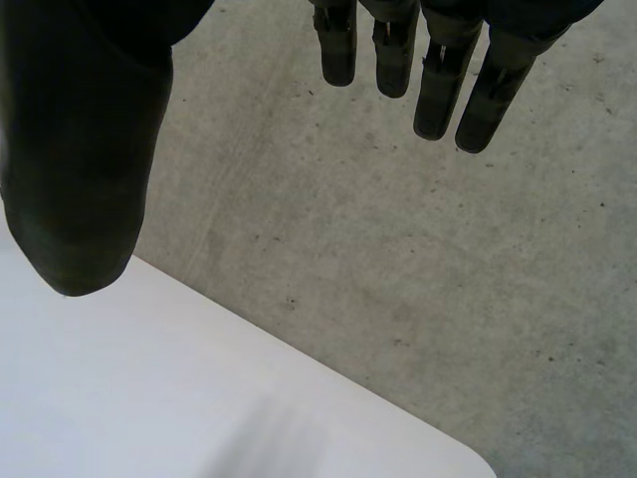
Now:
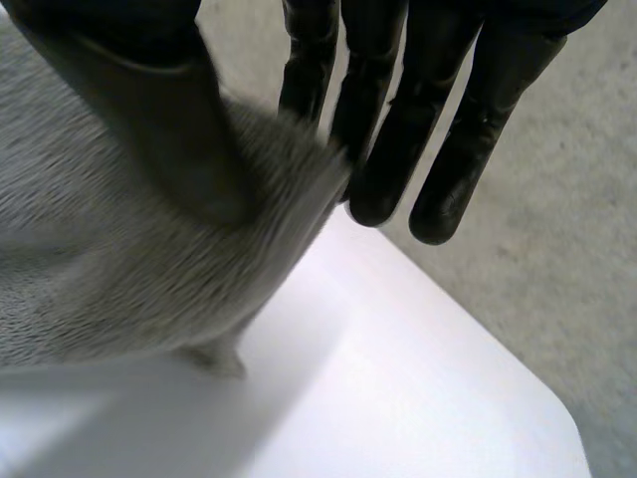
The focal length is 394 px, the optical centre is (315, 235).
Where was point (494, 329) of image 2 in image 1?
[410, 407]
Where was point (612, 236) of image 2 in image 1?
[468, 310]
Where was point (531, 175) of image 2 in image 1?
[398, 277]
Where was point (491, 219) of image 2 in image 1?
[379, 317]
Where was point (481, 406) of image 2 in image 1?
out of view
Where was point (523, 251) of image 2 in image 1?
[411, 337]
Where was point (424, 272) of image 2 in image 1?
[341, 373]
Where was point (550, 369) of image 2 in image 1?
[463, 429]
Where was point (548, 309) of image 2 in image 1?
[444, 378]
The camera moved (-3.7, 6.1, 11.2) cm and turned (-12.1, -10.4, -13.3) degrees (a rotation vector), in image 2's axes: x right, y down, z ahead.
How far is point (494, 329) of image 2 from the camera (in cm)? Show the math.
Match in image 1: (410, 407)
Lens distortion: small
Corrected for the turn = (410, 407) rotated by (12.1, 10.4, 13.3) degrees = (446, 346)
Parallax in x = 446 - 494 = -48 px
Pixels from centre = 446 - 315 = 131 px
Depth = (focal length · move right - pixels from centre · move ahead) / parallax = (394 · (-3.7) - 131 · 11.2) / (-48) = (-1457.8 - 1467.2) / (-48) = -2925 / (-48) = 60.9 cm
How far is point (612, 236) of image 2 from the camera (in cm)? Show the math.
Match in image 1: (468, 310)
Lens distortion: small
Corrected for the turn = (468, 310) rotated by (12.1, 10.4, 13.3) degrees = (537, 273)
Parallax in x = 537 - 612 = -75 px
Pixels from centre = 537 - 315 = 222 px
Depth = (focal length · move right - pixels from centre · move ahead) / parallax = (394 · (-3.7) - 222 · 11.2) / (-75) = (-1457.8 - 2486.4) / (-75) = -3944.2 / (-75) = 52.6 cm
